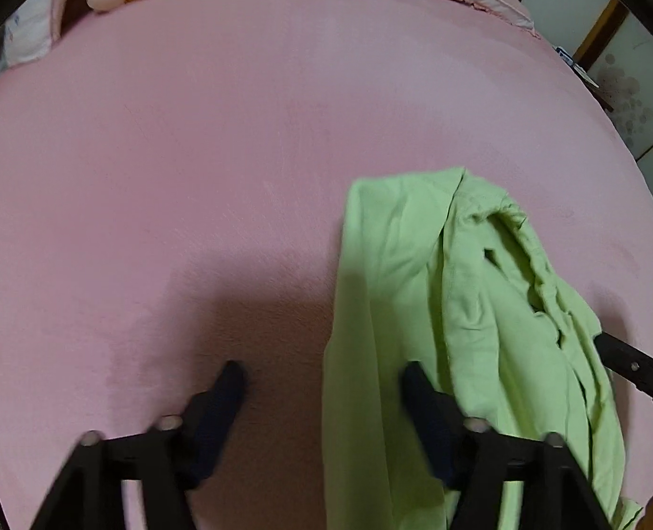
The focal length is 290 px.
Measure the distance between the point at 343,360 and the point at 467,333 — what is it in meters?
0.055

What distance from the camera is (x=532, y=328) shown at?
115mm

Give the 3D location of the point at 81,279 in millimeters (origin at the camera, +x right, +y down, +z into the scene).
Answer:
(-139, 4, 123)

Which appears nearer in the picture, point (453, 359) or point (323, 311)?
point (453, 359)

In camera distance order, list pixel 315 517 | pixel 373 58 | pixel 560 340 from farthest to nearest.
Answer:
pixel 373 58
pixel 560 340
pixel 315 517

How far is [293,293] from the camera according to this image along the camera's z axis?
0.137 meters

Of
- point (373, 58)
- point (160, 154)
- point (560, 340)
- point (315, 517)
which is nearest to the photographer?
point (315, 517)

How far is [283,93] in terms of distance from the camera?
0.630 feet

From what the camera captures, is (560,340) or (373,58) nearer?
(560,340)

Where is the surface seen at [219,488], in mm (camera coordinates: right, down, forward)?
(-49, 100, 98)

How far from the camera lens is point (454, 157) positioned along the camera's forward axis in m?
0.190

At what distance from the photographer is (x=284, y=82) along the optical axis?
0.198 metres

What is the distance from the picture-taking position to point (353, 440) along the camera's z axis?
90 mm

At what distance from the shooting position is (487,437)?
63 mm

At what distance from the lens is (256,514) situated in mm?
95

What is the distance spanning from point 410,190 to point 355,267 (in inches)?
1.96

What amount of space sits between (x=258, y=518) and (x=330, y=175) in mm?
186

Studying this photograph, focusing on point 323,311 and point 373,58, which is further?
point 373,58

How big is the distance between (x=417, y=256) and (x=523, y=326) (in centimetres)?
6.4

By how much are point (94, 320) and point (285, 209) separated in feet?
0.398

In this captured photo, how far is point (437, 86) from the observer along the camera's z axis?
23.1cm

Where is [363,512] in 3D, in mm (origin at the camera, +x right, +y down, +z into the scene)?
(14, 86, 75)

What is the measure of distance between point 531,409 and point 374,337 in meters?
0.094
